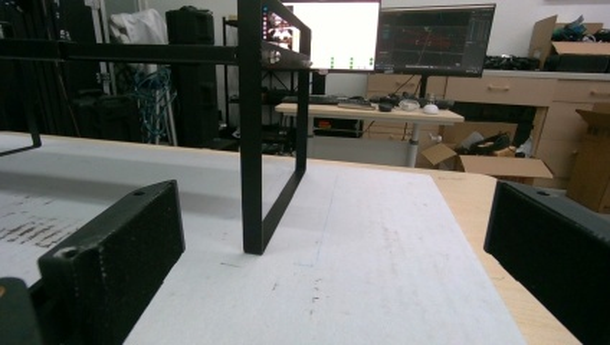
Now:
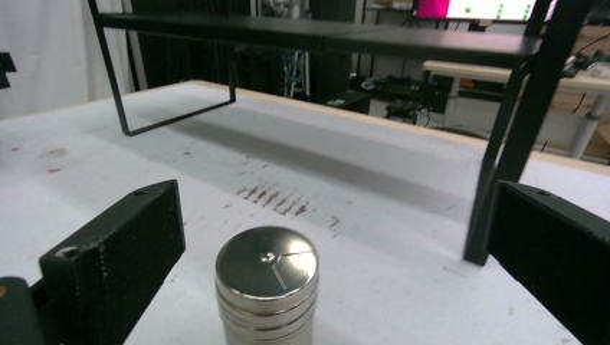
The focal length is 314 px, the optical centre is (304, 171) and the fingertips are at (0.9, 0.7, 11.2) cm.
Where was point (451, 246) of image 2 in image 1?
[237, 244]
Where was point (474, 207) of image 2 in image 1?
[271, 208]
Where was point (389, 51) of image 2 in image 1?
[127, 53]
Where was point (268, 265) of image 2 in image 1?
out of view
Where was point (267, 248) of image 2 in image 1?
out of view
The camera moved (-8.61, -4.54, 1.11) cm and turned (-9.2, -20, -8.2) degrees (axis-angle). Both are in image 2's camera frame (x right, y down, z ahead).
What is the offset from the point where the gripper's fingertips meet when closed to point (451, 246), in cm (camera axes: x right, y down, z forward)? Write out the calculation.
In image 1: (237, 244)
Lens distortion: small
Without the rotation = (237, 244) rotated by (9.2, 20, 8.2) degrees = (342, 189)
Shift in x = 342 − 451 = -109 px
Pixels from centre = 342 − 304 = 38 px
Depth = (focal length × move right − pixels from centre × move ahead) ÷ shift = (314 × (-8.61) − 38 × 1.11) ÷ (-109) = (-2703.54 − 42.18) ÷ (-109) = -2745.72 ÷ (-109) = 25.2 cm
Right of the camera = (x − centre x) × depth ÷ focal length = (451 − 304) × 25.2 ÷ 314 = 11.8 cm
Down from the camera = (y − centre y) × depth ÷ focal length = (246 − 171) × 25.2 ÷ 314 = 6.0 cm
Offset = (right, down, depth) − fingertips = (11.8, 6.0, 25.2) − (0.9, 0.7, 11.2) = (10.9, 5.3, 14.0) cm
Would closing now pinch that exact spot? no
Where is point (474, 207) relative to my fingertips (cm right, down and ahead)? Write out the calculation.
In image 1: (271, 208)
Lens distortion: small
Without the rotation = (271, 208) rotated by (9.2, 20, 8.2) degrees = (381, 160)
Shift in x = 381 − 474 = -93 px
Pixels from centre = 381 − 304 = 77 px
Depth = (focal length × move right − pixels from centre × move ahead) ÷ shift = (314 × (-8.61) − 77 × 1.11) ÷ (-93) = (-2703.54 − 85.47) ÷ (-93) = -2789.01 ÷ (-93) = 30.0 cm
Right of the camera = (x − centre x) × depth ÷ focal length = (474 − 304) × 30.0 ÷ 314 = 16.2 cm
Down from the camera = (y − centre y) × depth ÷ focal length = (207 − 171) × 30.0 ÷ 314 = 3.4 cm
Offset = (right, down, depth) − fingertips = (16.2, 3.4, 30.0) − (0.9, 0.7, 11.2) = (15.3, 2.7, 18.8) cm
Would closing now pinch that exact spot? no
